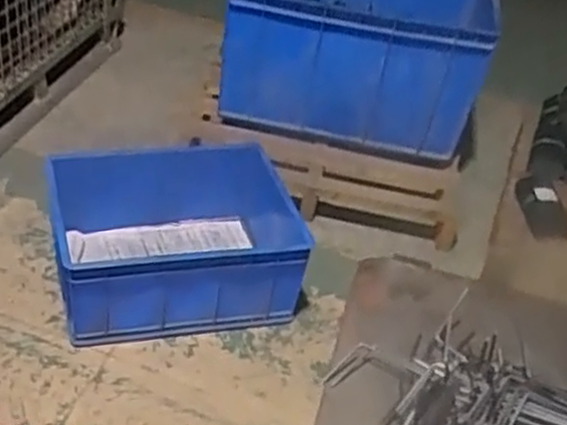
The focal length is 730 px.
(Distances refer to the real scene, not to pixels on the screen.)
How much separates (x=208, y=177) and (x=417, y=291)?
1141 millimetres

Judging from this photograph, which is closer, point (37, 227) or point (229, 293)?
point (229, 293)

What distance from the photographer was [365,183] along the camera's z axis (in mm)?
2000

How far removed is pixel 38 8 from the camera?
2112 millimetres

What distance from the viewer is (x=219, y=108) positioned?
2214 mm

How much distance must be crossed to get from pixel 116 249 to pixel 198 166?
29.8cm

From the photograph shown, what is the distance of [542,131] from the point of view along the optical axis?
2.248 metres

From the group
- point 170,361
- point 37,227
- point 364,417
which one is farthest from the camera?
point 37,227

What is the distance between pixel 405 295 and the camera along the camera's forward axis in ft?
2.410

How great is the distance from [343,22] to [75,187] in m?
0.758

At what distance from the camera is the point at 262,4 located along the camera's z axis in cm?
188.4

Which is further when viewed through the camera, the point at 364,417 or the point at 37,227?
the point at 37,227

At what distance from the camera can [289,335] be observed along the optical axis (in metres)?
1.682

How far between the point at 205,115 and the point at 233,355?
92.9 cm

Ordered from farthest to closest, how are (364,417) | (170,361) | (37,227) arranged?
(37,227) → (170,361) → (364,417)

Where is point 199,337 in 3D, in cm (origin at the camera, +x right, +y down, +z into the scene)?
(-18.8, 27.7, 159.7)

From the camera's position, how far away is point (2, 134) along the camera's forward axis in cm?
208.5

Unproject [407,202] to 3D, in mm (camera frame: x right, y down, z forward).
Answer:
(321, -18, 2017)

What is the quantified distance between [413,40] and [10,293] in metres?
1.148

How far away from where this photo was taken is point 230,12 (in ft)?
6.125

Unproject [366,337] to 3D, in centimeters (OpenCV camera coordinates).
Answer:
(7.6, 11.7, 68.6)

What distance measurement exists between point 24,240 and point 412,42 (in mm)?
1072

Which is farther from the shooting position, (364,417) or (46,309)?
(46,309)
